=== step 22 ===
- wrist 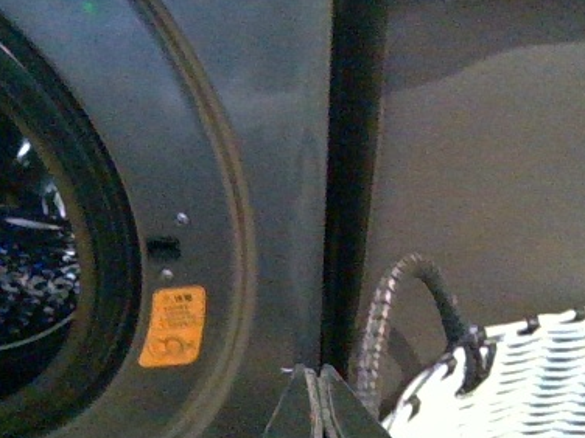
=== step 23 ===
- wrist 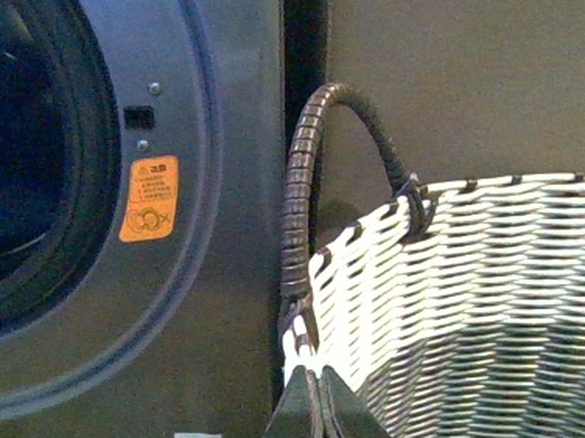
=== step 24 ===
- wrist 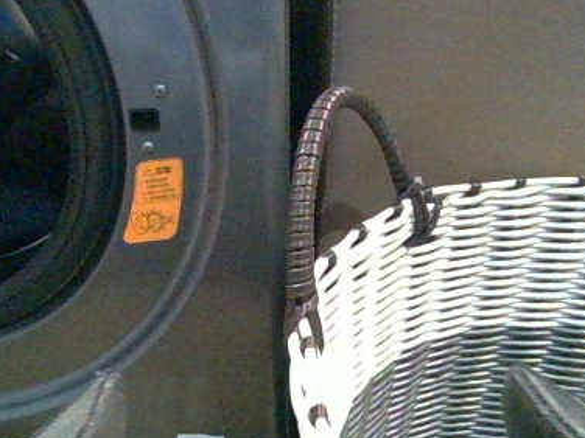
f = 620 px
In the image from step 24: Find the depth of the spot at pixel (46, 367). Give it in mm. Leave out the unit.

472

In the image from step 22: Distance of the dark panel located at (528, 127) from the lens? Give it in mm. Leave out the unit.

328

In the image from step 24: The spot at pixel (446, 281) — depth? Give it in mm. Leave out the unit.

429

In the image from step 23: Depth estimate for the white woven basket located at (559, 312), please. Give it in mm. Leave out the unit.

472

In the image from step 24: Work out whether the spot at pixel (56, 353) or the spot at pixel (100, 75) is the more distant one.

spot at pixel (56, 353)

